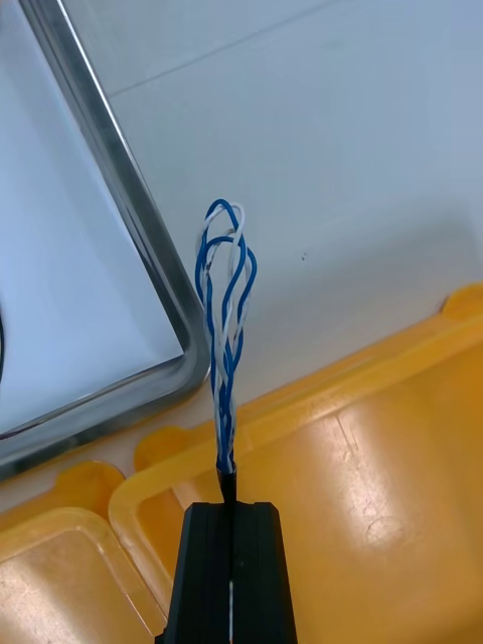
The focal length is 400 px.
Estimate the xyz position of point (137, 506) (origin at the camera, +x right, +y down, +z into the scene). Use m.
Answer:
(-0.054, 0.104, 0.221)

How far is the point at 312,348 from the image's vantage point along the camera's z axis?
28.6cm

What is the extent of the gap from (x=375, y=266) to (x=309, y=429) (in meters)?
0.128

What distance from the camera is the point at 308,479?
0.993 ft

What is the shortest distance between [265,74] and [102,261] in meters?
0.158

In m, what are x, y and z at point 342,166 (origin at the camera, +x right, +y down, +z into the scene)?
(0.074, -0.104, 0.265)

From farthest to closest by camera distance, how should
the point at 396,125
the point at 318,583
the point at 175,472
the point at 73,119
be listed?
the point at 318,583 → the point at 396,125 → the point at 73,119 → the point at 175,472

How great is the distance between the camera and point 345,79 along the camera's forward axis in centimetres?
25.5

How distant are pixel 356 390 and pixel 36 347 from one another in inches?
8.07

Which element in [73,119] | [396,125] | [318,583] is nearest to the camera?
[73,119]

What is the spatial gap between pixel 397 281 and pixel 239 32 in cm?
19.3

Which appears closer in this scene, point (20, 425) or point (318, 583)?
point (20, 425)

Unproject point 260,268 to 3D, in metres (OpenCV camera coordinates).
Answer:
(0.019, -0.036, 0.271)

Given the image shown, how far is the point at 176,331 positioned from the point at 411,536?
10.13 inches

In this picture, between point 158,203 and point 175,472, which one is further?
point 158,203

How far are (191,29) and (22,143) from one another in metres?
0.124

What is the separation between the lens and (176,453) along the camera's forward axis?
0.721 feet

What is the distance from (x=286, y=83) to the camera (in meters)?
0.252

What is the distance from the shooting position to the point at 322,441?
0.299 meters

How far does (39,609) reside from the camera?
0.298 metres

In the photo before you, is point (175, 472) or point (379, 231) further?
point (379, 231)

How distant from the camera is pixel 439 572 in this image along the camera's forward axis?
0.334 m

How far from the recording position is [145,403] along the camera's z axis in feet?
0.823
